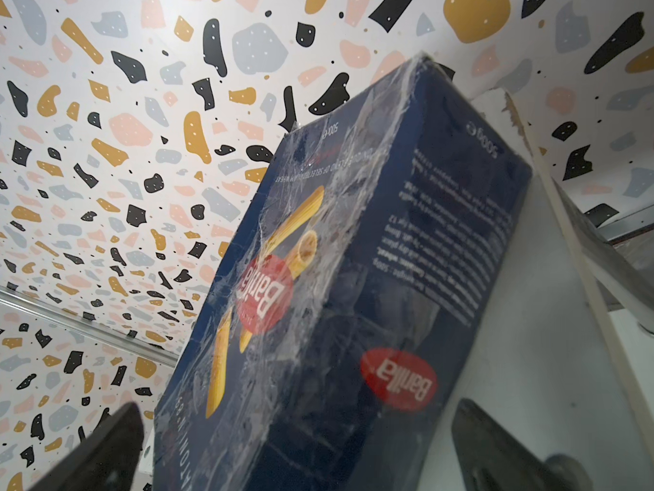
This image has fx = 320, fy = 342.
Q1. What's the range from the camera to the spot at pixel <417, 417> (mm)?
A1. 112

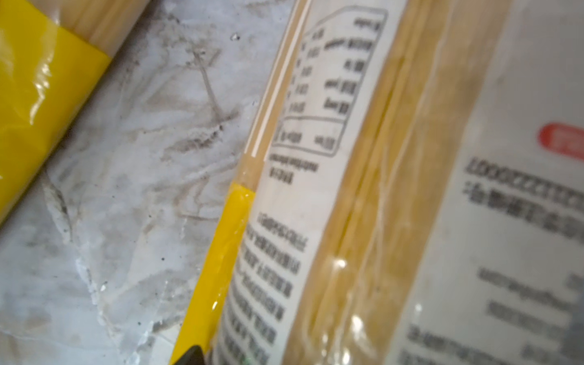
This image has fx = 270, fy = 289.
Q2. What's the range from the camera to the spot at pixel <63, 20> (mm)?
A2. 116

